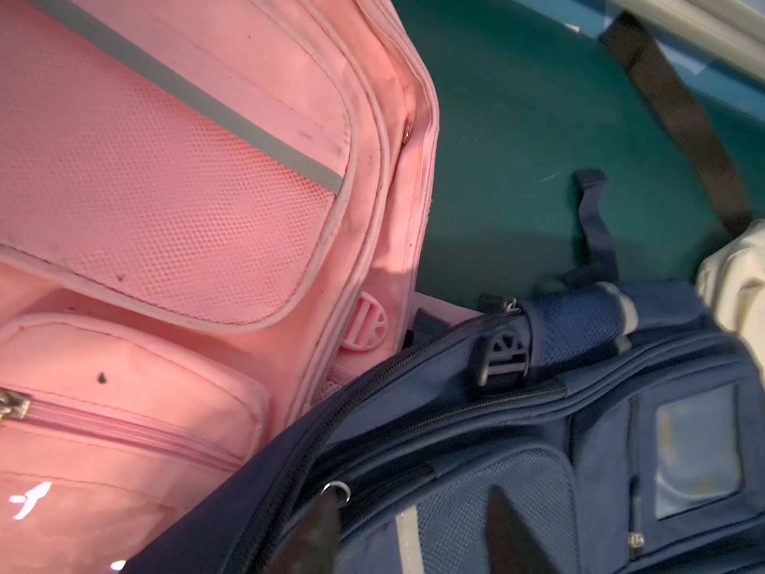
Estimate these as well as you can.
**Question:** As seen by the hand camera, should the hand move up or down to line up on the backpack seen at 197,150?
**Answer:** up

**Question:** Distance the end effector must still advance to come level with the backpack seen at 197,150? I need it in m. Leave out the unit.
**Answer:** 0.099

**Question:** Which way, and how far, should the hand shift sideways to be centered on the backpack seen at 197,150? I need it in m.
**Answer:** left: 0.099

